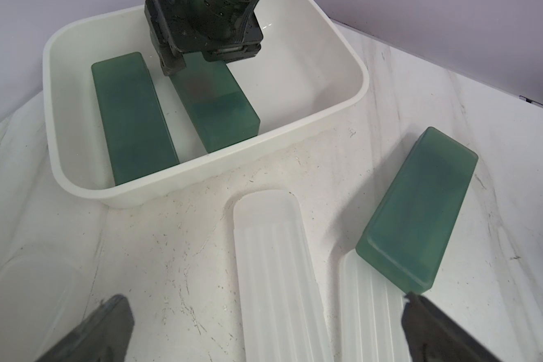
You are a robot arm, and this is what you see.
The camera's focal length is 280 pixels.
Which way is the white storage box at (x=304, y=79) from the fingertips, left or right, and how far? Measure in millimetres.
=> The off-center distance of the white storage box at (x=304, y=79) from the gripper centerline is 49 mm right.
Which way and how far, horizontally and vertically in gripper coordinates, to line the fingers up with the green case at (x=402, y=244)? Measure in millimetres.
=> To center the green case at (x=402, y=244) on the tool axis, the gripper moves 124 mm right and 102 mm down.
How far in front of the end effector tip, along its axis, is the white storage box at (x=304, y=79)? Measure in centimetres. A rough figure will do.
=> Along the gripper's pointing direction, the white storage box at (x=304, y=79) lies ahead of the fingertips by 36 cm.
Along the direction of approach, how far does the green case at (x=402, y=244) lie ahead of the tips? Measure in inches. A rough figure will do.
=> Depth-wise, along the approach, the green case at (x=402, y=244) lies in front of the fingers by 5 in.
